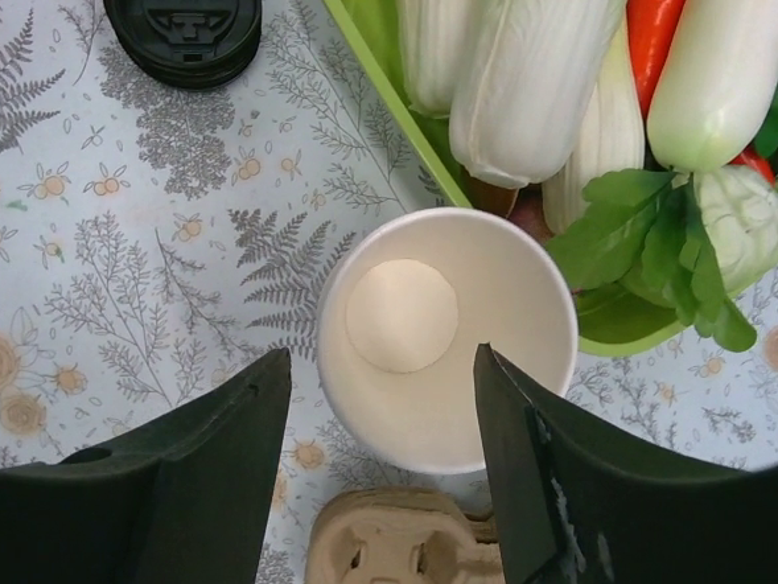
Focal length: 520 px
**Question:** In the wrist camera image, does the green tray at (620, 324) need to be moved right or left to be at the black lid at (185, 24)?
**Answer:** left

**Question:** With the green tray at (620, 324) as the fixed target, is the black lid moved down or up in the image?
**Answer:** down

**Question:** Hey, if I nudge the gripper 150 millimeters forward, are the fingertips going to end up short of the black lid? Write 1 for yes and 0 for no.
**Answer:** 1

